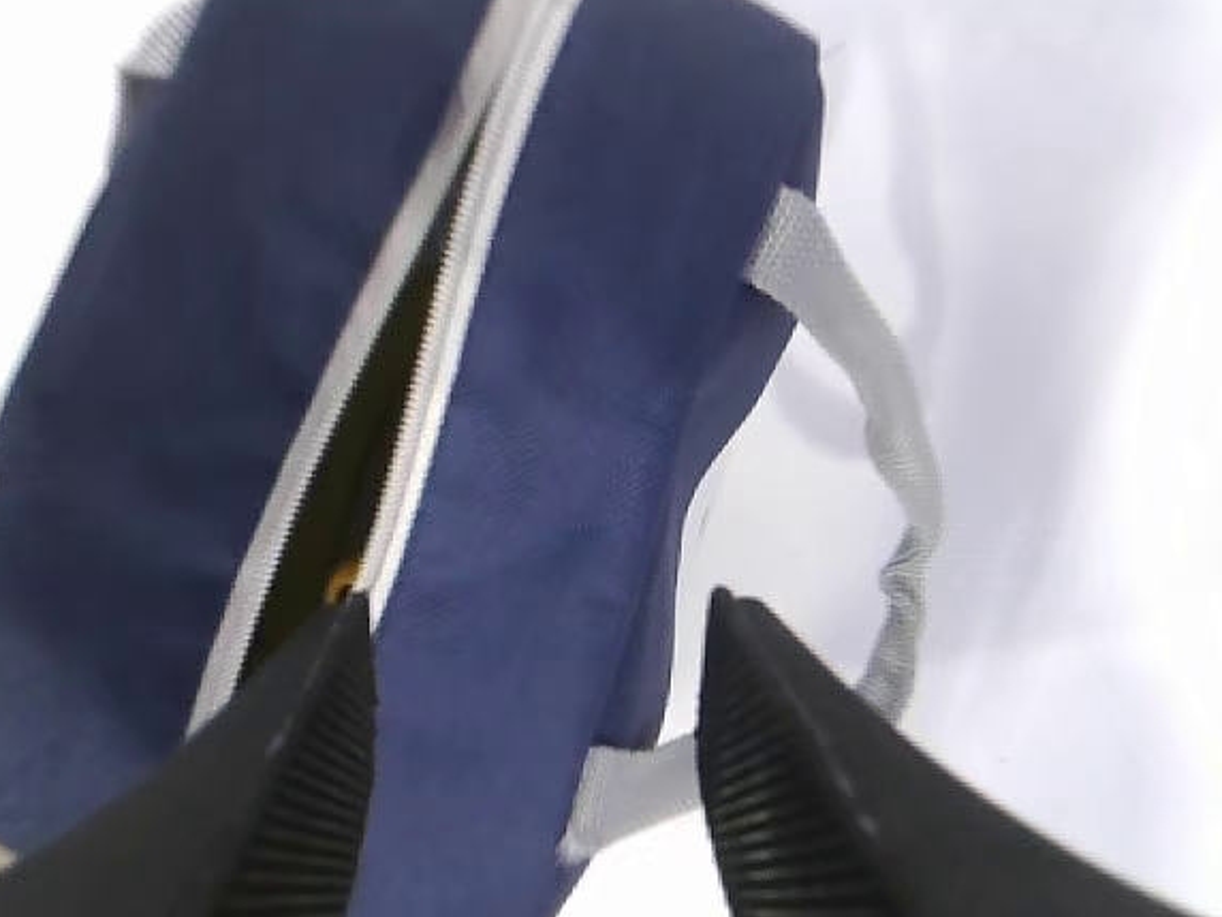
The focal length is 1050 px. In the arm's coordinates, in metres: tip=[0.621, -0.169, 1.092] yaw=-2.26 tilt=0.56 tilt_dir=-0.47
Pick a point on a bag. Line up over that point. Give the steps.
Bag: at (584, 199)
Spot straight below the gripper: (571, 640)
Error right in the picture ≈ 0.005 m
Error up in the picture ≈ 0.071 m
Picture right, in the arm's axes = (cos(yaw), sin(yaw)) = (cos(-2.26), sin(-2.26)) = (-0.636, -0.772)
Picture up, in the arm's axes = (-sin(yaw), cos(yaw)) = (0.772, -0.636)
Move = error right × picture right + error up × picture up = 0.005 × (-0.636, -0.772) + 0.071 × (0.772, -0.636) = (0.052, -0.049) m
Goal = tip + move = (0.621, -0.169) + (0.052, -0.049) = (0.673, -0.218) m
Length of the move = √(0.052² + (-0.049)²) = 0.071 m
Lined up to begin with (within 0.02 m)? 0.071 ≥ 0.02, so no
